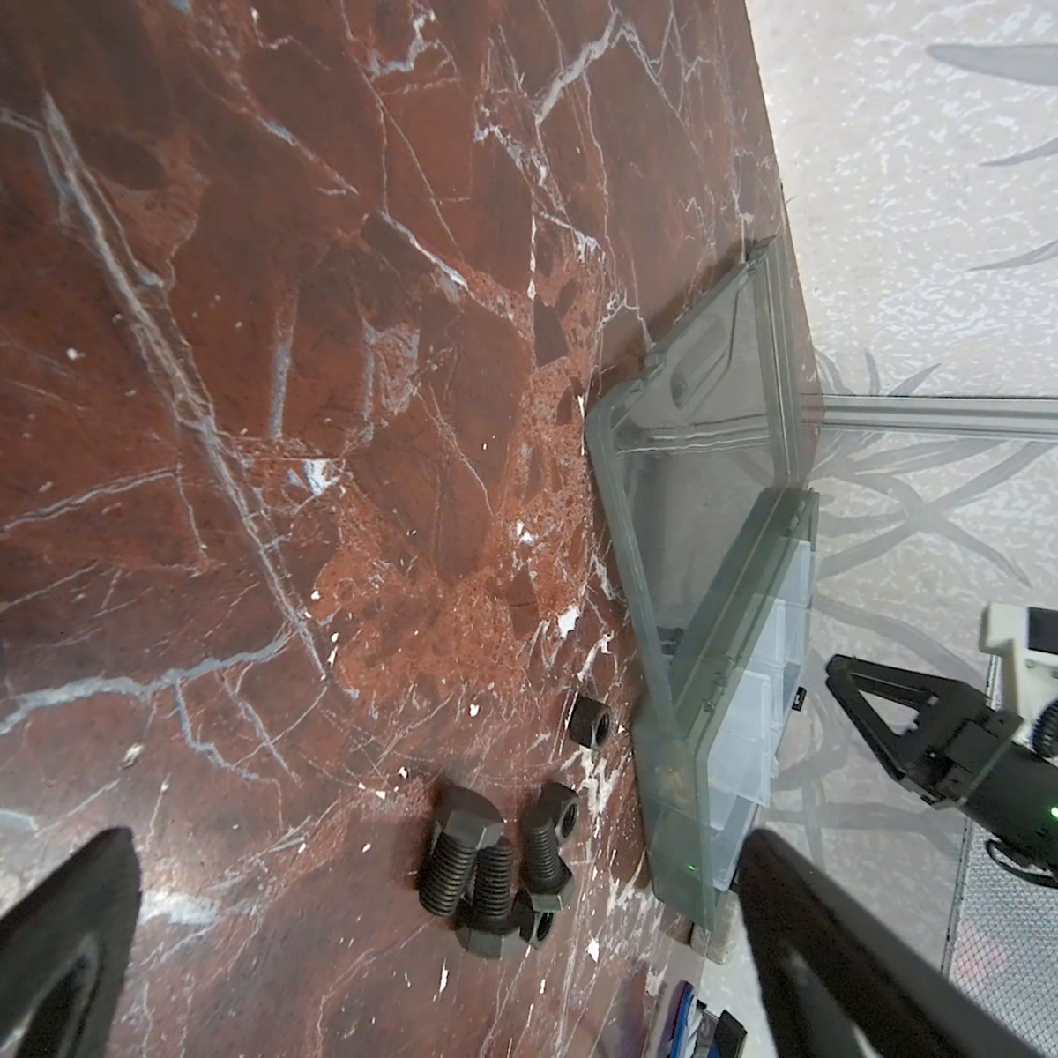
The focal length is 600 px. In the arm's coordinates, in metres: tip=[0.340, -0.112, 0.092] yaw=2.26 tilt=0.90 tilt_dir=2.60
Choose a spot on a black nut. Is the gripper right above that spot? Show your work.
Black nut: pixel (591, 718)
Where the gripper would land: (179, 701)
Error right in the image ≈ 0.210 m
Error up in the image ≈ -0.088 m
Image right, in the arm's axes = (cos(yaw), sin(yaw)) = (cos(2.26), sin(2.26)) = (-0.636, 0.772)
Image up, in the arm's axes = (-sin(yaw), cos(yaw)) = (-0.772, -0.636)
Move = error right · image right + error up · image up = 0.210 · (-0.636, 0.772) + (-0.088) · (-0.772, -0.636) = (-0.066, 0.218) m
Goal = tip + move = (0.340, -0.112) + (-0.066, 0.218) = (0.274, 0.106) m
Length of the move = √((-0.066)² + 0.218²) = 0.228 m
Lined up (within 0.02 m)? 0.228 ≥ 0.02, so no
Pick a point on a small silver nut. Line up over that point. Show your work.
Small silver nut: pixel (544, 897)
Where the gripper would land: (179, 701)
Error right in the image ≈ 0.158 m
Error up in the image ≈ -0.153 m
Image right, in the arm's axes = (cos(yaw), sin(yaw)) = (cos(2.26), sin(2.26)) = (-0.636, 0.772)
Image up, in the arm's axes = (-sin(yaw), cos(yaw)) = (-0.772, -0.636)
Move = error right · image right + error up · image up = 0.158 · (-0.636, 0.772) + (-0.153) · (-0.772, -0.636) = (0.018, 0.219) m
Goal = tip + move = (0.340, -0.112) + (0.018, 0.219) = (0.358, 0.107) m
Length of the move = √(0.018² + 0.219²) = 0.220 m
Lined up before moving (within 0.02 m)? 0.220 ≥ 0.02, so no
